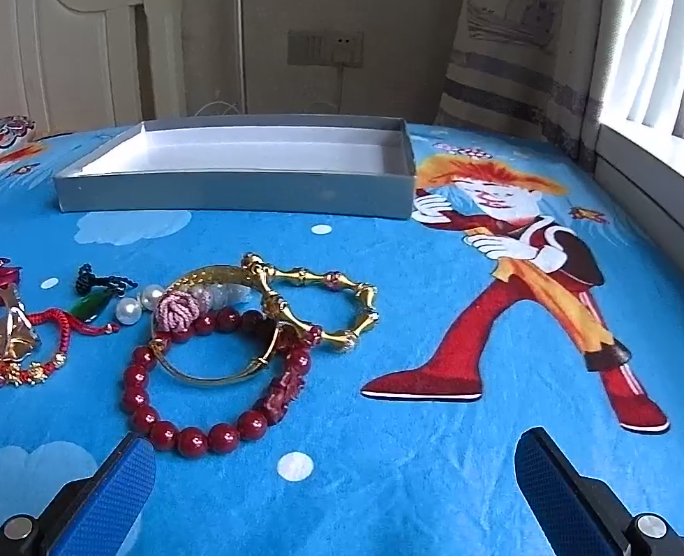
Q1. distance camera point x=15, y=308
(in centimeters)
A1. 16.1

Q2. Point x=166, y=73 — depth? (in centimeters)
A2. 88.4

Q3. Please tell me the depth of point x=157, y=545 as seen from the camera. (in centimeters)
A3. 11.2

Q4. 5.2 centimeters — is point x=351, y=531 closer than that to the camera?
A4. No

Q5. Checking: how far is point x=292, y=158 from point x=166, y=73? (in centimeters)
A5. 72.3

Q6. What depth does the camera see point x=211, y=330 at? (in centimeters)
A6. 19.4

